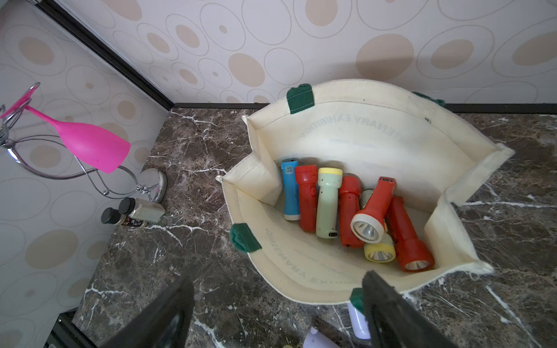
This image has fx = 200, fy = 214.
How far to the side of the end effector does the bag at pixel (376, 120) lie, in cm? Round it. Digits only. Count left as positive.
-14

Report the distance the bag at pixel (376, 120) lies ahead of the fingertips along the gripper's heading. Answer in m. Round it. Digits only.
0.22

